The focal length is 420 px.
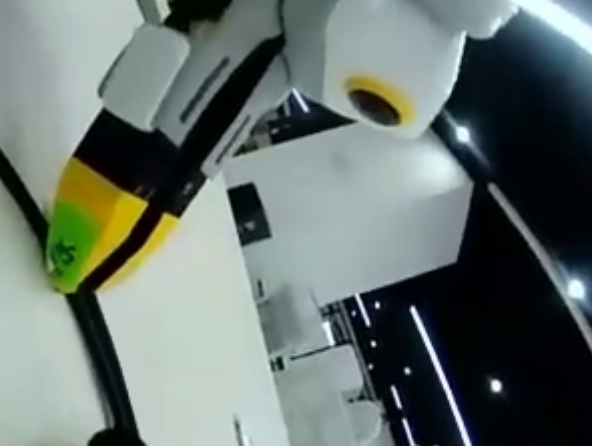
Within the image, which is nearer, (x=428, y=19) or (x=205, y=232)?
(x=428, y=19)

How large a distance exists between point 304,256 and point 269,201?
48.3 centimetres

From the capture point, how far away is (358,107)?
6.56 inches

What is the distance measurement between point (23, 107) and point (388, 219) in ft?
10.68

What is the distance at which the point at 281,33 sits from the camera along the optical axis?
5.97 inches

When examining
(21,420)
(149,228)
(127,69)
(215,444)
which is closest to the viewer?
(21,420)

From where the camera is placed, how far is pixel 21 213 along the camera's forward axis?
13.1cm

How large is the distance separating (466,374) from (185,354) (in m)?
5.09

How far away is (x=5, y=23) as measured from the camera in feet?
0.48

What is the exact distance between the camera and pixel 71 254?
0.448 ft

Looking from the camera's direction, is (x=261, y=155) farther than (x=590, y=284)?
Yes

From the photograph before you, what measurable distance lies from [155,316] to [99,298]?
8.3 cm

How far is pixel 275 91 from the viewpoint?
0.627ft

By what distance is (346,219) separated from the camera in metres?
3.15

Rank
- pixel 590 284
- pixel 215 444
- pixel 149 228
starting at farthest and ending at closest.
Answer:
pixel 590 284
pixel 215 444
pixel 149 228

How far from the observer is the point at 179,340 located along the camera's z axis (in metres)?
0.29

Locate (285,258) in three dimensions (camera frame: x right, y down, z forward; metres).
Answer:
(-0.074, 0.263, 3.155)

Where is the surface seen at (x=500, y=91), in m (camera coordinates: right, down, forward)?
(1.642, -1.048, 2.959)

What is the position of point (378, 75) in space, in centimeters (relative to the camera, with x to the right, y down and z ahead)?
(3.1, -5.3, 14.4)

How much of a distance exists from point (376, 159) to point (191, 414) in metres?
3.33

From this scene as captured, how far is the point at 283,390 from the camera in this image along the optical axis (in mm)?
1124

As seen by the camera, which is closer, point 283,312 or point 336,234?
point 283,312

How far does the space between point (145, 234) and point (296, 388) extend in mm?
1074
